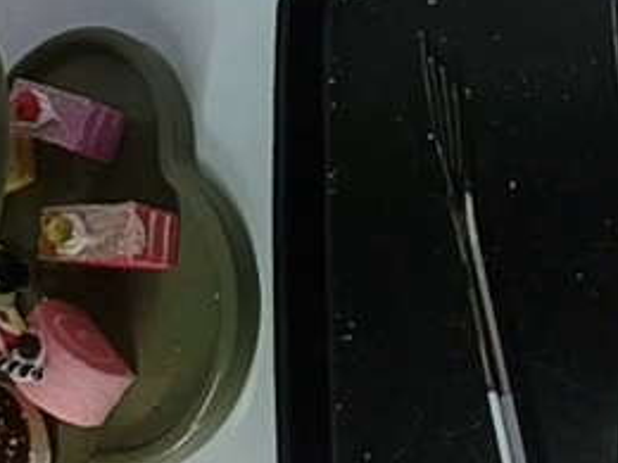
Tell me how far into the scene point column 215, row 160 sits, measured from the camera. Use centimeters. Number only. 40.7
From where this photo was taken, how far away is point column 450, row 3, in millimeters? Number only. 361
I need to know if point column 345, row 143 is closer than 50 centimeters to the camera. Yes
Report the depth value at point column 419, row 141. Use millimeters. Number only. 357
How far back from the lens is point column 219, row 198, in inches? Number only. 15.5
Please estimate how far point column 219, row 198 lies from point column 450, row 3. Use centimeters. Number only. 14.3
